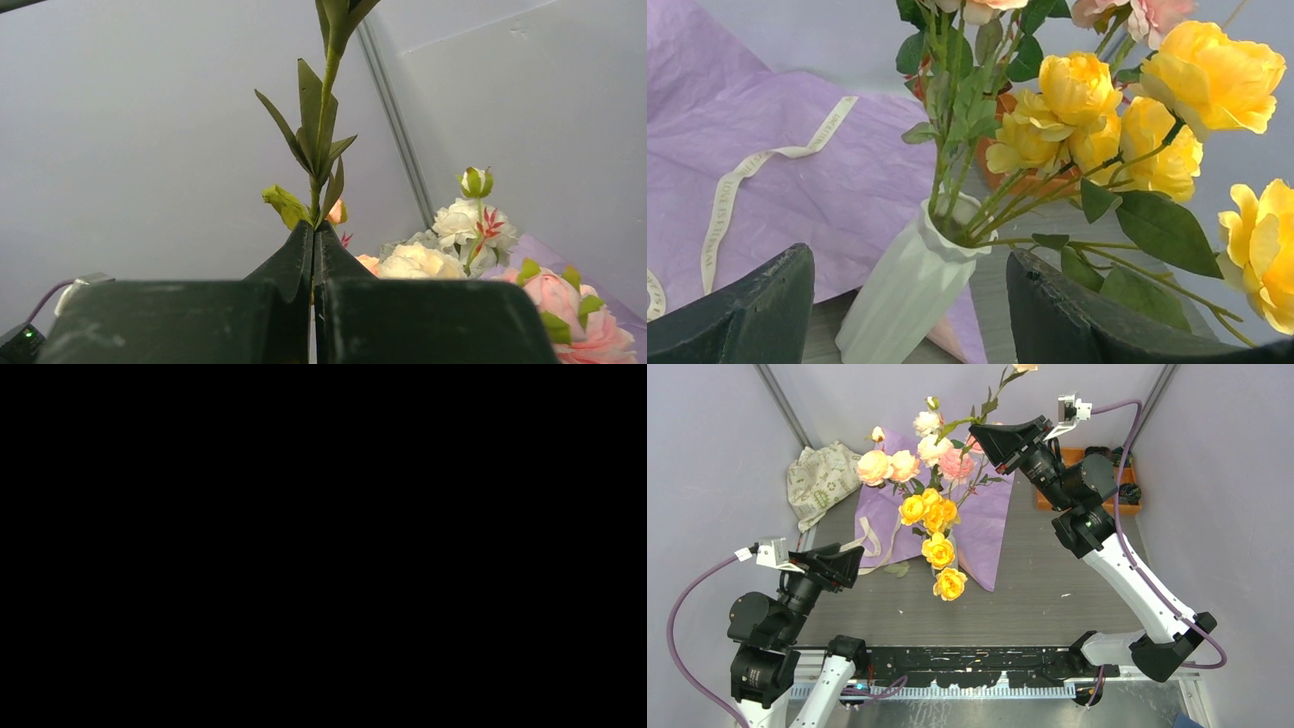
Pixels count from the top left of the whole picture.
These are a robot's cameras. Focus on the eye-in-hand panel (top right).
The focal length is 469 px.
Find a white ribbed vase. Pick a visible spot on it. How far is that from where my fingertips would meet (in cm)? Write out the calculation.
Where the fingertips would meet: at (908, 253), depth ≈ 14.9 cm
White ribbed vase: at (906, 292), depth ≈ 41.1 cm
Ahead = object depth − fingertip depth = 41.1 − 14.9 = 26.2 cm
Right of the fingertips ≈ -0.6 cm
Down from the fingertips ≈ 6.5 cm
Straight-line distance = √(ahead² + right² + down²) = √(26.2² + (-0.6)² + 6.5²) = 27.0 cm
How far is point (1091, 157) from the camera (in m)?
0.24
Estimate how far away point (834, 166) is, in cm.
71.8
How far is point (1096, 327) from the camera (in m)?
0.08
